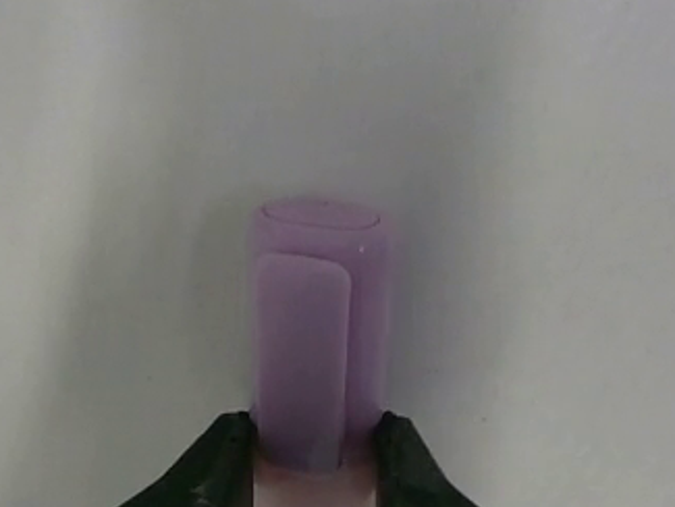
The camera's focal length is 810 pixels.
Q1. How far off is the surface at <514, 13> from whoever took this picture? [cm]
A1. It's roughly 13.1 cm from the lens.

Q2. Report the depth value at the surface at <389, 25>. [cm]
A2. It's 13.3 cm away.

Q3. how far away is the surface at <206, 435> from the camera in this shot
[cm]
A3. About 13.0 cm.

